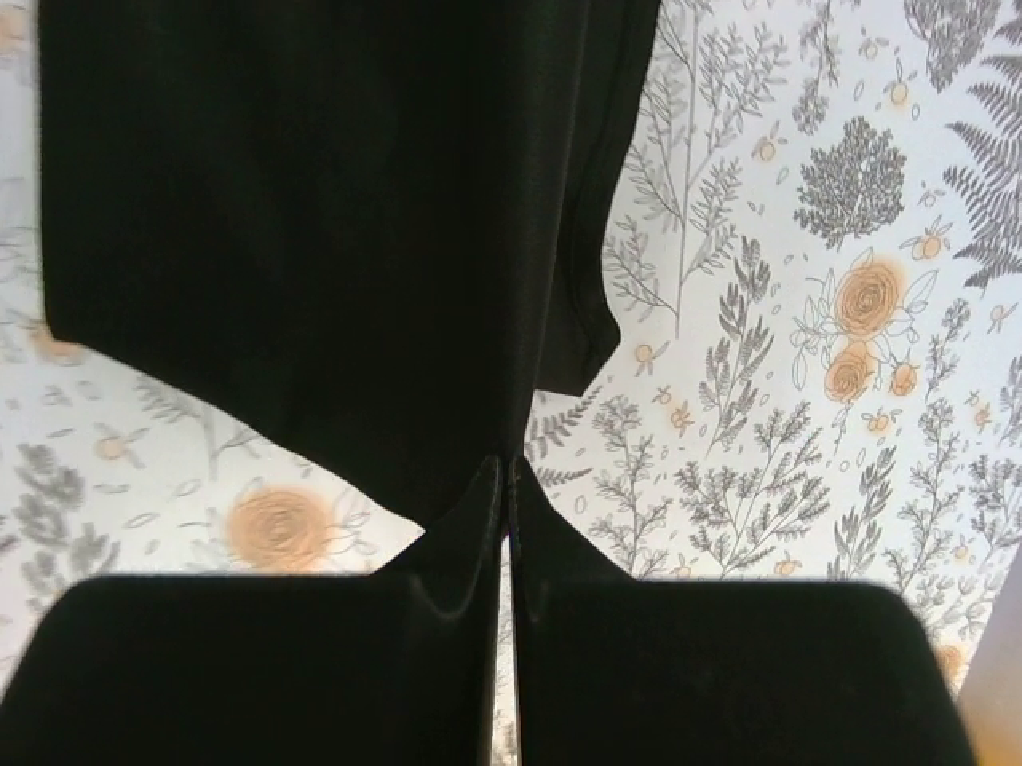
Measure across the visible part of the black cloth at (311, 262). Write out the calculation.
Physical size ≈ 21.7 cm
Endpoints: (43, 262), (599, 262)
Apparent size = 599 − 43 = 556 px
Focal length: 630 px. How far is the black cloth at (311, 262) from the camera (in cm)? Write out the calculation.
Distance from the camera = focal length × physical size / apparent size = 630 × 21.7 / 556 = 24.6 cm
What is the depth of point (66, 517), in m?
0.260
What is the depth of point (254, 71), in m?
0.211
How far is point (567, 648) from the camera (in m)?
0.034
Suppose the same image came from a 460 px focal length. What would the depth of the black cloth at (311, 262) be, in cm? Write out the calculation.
Distance from the camera = focal length × physical size / apparent size = 460 × 21.7 / 556 = 18.0 cm
